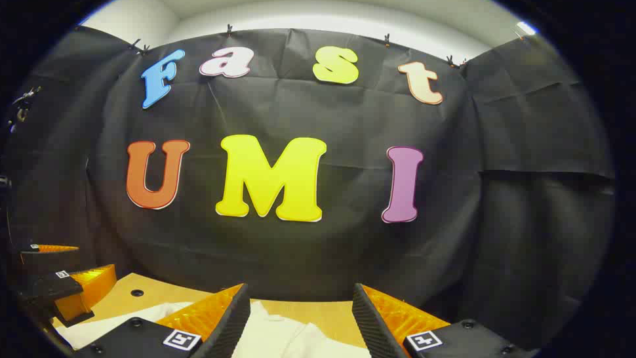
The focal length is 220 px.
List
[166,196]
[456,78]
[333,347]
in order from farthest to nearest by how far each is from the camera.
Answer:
[456,78]
[166,196]
[333,347]

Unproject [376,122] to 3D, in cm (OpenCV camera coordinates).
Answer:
(25.2, -27.8, 85.9)

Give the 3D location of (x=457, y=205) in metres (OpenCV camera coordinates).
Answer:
(0.656, 0.119, 0.834)

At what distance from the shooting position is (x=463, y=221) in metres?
0.81

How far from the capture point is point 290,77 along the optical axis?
84.5 centimetres

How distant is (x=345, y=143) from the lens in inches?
32.81

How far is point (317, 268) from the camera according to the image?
75.5cm

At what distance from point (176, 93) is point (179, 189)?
527 mm

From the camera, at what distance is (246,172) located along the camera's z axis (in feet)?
2.46

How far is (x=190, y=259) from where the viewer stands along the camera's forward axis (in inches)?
26.78

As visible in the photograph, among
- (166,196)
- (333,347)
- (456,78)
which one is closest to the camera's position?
(333,347)

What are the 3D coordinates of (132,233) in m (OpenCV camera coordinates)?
(-0.828, 0.251, 0.645)

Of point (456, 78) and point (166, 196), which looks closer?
point (166, 196)

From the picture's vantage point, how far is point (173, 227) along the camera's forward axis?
689mm

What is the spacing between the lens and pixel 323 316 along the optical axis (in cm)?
52.8

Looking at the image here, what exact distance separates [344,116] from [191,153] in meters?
0.65

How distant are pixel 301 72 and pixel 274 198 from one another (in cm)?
64.9

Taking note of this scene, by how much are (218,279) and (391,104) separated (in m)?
1.12

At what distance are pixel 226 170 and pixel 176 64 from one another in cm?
78.3

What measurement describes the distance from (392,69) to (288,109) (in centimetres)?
60.4

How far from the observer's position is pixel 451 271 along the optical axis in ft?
2.59

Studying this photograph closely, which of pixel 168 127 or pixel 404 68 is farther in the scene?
pixel 404 68

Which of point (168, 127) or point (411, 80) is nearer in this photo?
point (168, 127)
